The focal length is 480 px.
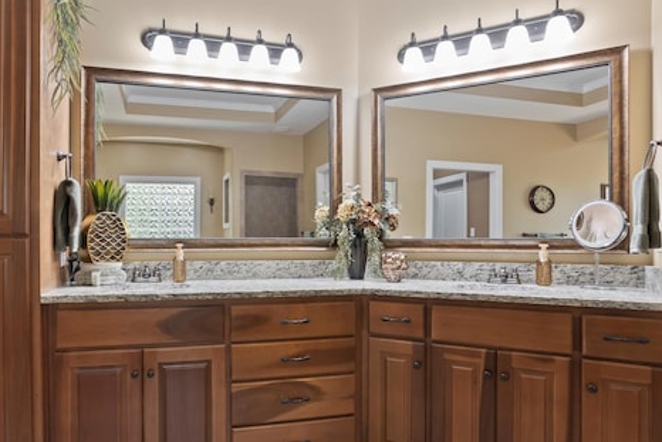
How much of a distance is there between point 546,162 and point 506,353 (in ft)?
3.56

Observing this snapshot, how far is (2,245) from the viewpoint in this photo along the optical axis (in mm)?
1817

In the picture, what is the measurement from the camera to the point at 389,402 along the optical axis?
233 centimetres

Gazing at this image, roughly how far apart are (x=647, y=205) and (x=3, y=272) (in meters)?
2.70

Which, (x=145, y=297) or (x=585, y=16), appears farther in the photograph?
(x=585, y=16)

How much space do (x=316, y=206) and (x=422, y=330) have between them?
102cm

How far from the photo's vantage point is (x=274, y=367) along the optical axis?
223 cm

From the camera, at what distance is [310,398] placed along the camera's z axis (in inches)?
89.8

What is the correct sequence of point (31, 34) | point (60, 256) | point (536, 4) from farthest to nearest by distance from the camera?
point (536, 4)
point (60, 256)
point (31, 34)

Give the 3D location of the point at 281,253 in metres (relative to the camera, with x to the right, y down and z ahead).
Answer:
(-0.30, 0.20, 2.85)

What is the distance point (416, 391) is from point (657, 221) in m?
1.28

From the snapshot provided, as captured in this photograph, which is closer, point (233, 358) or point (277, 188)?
point (233, 358)

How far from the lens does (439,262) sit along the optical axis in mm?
2798

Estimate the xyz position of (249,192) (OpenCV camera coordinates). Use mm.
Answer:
(-484, -164, 2791)

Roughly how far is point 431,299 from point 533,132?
1.13 meters

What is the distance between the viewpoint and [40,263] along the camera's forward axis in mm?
1891

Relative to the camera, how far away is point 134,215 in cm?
255

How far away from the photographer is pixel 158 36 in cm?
262

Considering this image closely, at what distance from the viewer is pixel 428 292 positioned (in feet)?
7.40

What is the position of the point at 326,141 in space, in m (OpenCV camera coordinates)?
(-0.04, -0.49, 3.00)

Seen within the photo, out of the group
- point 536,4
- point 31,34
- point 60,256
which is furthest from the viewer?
point 536,4

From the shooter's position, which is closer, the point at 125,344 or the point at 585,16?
the point at 125,344

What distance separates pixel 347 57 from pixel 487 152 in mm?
1045
